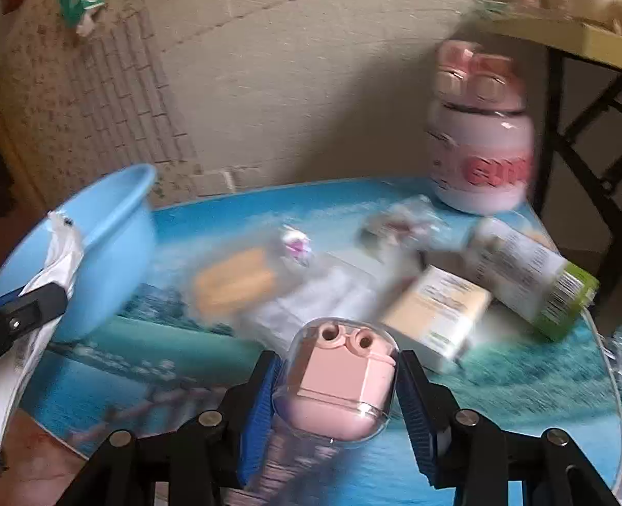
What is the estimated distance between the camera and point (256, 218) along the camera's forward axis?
0.351 m

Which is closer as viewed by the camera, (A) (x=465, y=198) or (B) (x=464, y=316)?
(B) (x=464, y=316)

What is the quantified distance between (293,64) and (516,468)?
876 mm

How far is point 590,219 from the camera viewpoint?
2.274 feet

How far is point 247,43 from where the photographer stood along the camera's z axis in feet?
2.341

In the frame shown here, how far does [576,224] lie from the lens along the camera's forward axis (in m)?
0.725

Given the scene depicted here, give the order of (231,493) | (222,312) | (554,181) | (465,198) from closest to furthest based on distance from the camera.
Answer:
(231,493) < (222,312) < (465,198) < (554,181)

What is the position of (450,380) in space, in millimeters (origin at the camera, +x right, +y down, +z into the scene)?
(79, 72, 157)

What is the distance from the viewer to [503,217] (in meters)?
0.260

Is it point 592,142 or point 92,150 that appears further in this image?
point 92,150

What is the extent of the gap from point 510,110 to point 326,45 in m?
0.626

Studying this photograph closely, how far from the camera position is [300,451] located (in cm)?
14.4

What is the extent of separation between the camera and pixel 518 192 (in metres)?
0.246

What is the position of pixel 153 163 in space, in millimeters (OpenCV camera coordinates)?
(-638, -365, 1125)

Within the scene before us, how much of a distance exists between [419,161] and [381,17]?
0.404 m

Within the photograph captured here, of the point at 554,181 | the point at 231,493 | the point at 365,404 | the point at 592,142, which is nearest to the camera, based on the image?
the point at 365,404

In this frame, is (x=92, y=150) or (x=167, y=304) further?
(x=92, y=150)

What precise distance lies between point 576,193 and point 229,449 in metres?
1.022

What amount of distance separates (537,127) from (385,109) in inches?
15.79

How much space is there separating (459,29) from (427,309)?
709mm

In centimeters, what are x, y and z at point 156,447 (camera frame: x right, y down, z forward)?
(-4.2, 5.0, 6.5)

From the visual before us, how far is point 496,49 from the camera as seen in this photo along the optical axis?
0.526m

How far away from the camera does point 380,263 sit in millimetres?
247
